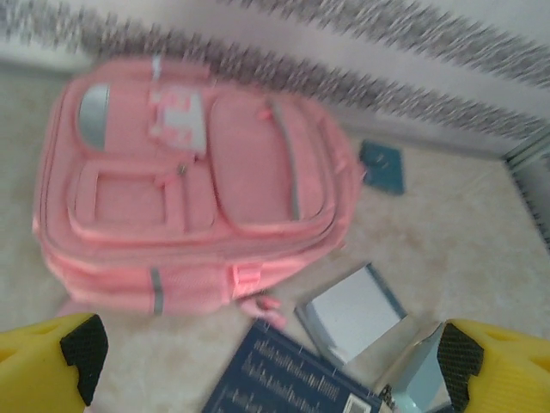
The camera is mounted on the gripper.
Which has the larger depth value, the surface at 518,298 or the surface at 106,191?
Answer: I'd go with the surface at 518,298.
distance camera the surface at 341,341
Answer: About 0.442 m.
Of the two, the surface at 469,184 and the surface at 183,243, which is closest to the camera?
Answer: The surface at 183,243 is closest.
